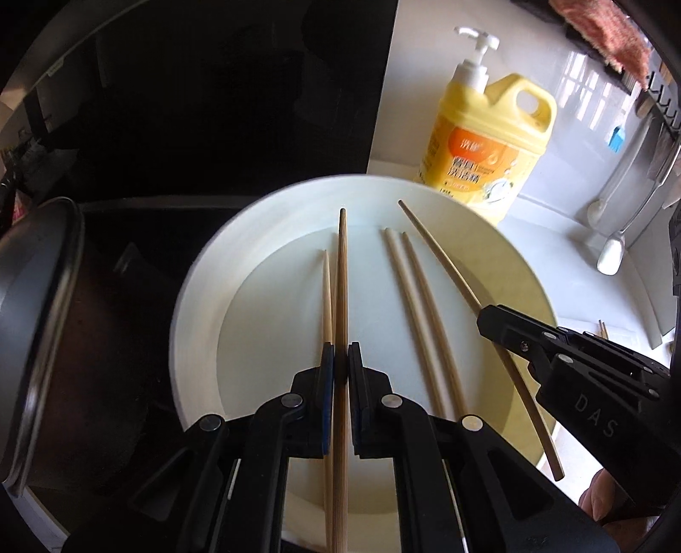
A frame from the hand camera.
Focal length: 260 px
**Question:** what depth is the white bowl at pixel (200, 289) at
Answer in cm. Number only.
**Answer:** 16.1

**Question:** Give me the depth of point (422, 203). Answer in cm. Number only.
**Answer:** 23.7

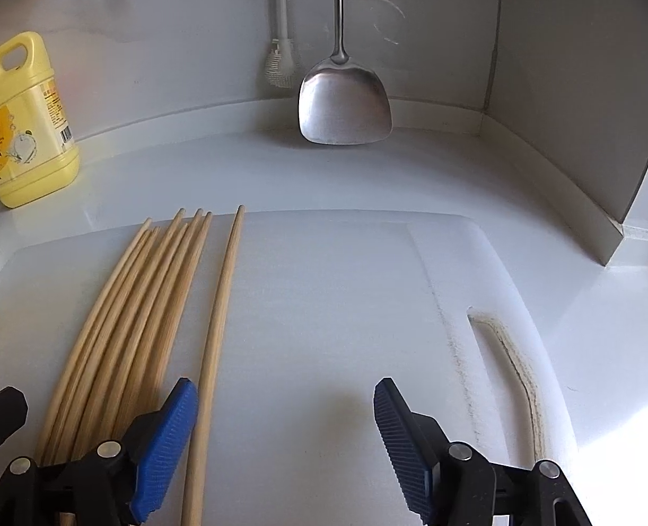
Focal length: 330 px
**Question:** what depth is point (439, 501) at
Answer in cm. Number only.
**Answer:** 5.8

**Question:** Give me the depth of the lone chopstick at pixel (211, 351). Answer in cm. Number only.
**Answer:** 13.5

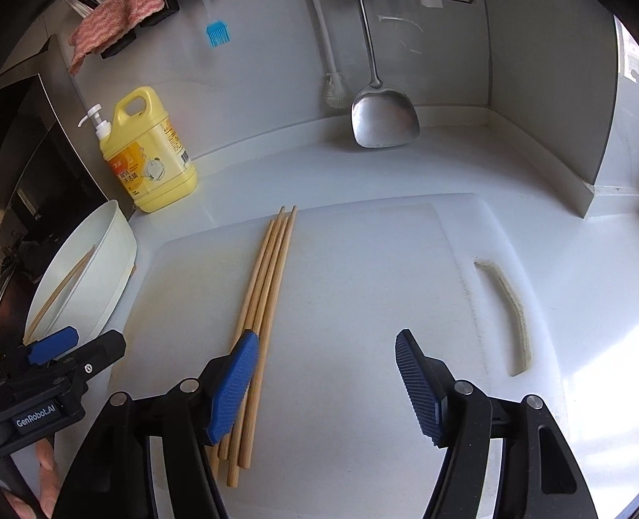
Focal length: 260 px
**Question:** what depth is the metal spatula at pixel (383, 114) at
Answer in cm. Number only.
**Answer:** 30.6

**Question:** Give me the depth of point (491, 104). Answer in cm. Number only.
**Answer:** 33.1

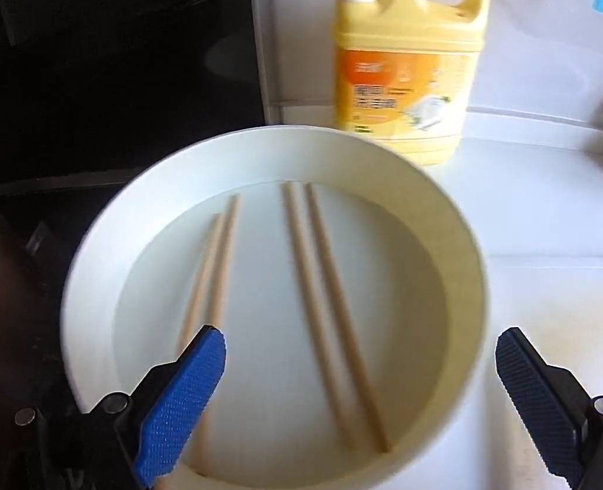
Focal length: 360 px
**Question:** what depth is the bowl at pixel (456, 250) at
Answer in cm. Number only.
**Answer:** 23.7

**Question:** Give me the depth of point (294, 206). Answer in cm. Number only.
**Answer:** 31.8

